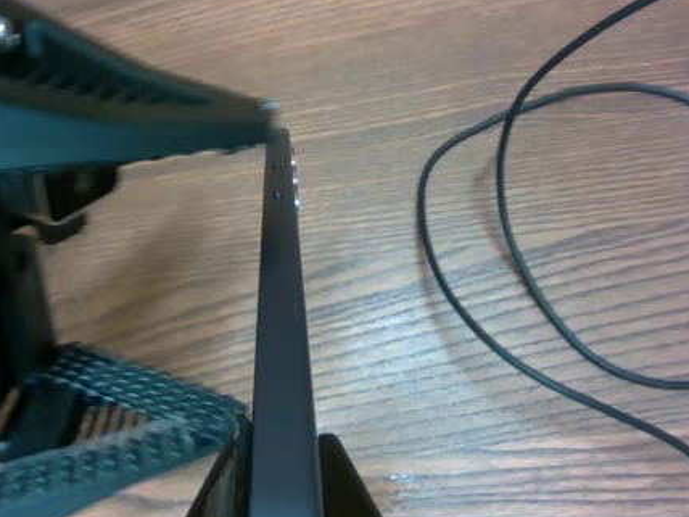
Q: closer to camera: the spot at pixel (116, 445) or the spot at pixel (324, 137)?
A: I'd say the spot at pixel (116, 445).
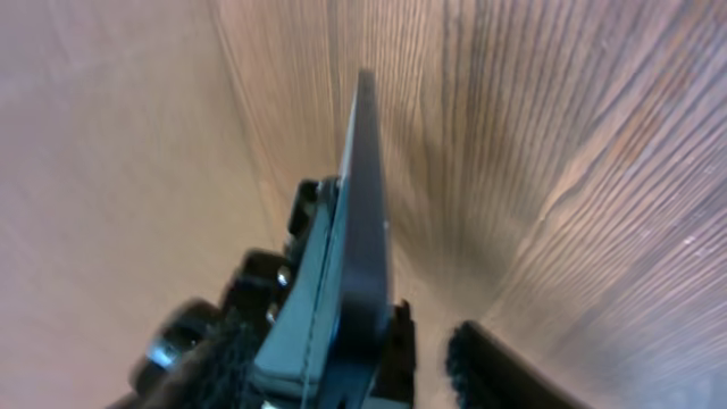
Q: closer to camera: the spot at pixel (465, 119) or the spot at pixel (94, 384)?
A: I'd say the spot at pixel (465, 119).
